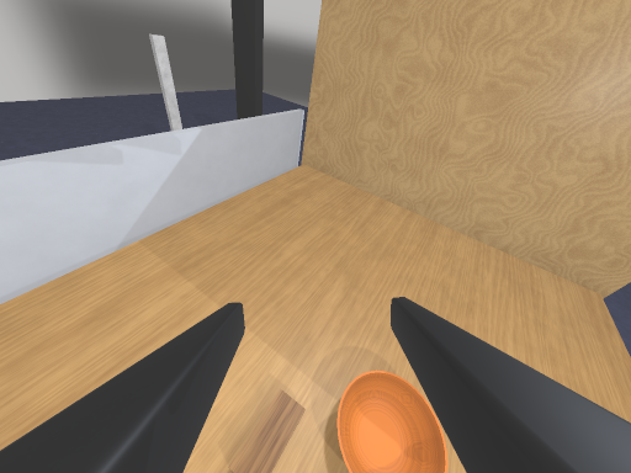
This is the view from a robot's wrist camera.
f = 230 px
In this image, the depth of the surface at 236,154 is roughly 69.8cm.
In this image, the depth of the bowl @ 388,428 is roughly 33.5cm.
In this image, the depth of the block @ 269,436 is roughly 28.9cm.
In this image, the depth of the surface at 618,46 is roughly 44.4cm.
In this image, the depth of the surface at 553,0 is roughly 45.8cm.
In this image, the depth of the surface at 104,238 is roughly 50.1cm.
